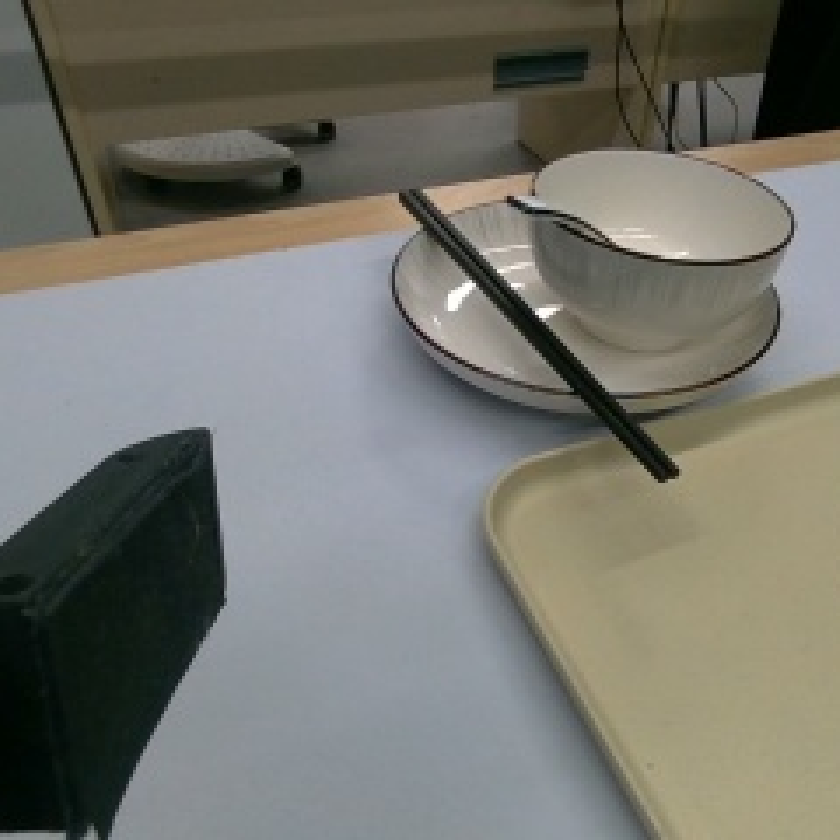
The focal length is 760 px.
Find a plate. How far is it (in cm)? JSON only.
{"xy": [467, 337], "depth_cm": 36.0}
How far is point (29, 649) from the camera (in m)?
0.06
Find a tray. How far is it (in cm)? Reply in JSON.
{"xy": [778, 733], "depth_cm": 22.0}
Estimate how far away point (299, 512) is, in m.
0.28
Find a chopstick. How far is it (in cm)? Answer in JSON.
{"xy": [631, 432], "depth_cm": 26.7}
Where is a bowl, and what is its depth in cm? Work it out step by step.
Position in the image: (652, 288)
Edge pixels: (533, 250), (785, 250)
Apparent span = 785 - 533 = 252 px
Real span: about 10.1 cm
Distance from the camera = focal length * real span / apparent span = 760 * 10.1 / 252 = 30.5 cm
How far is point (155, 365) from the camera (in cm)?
35.2
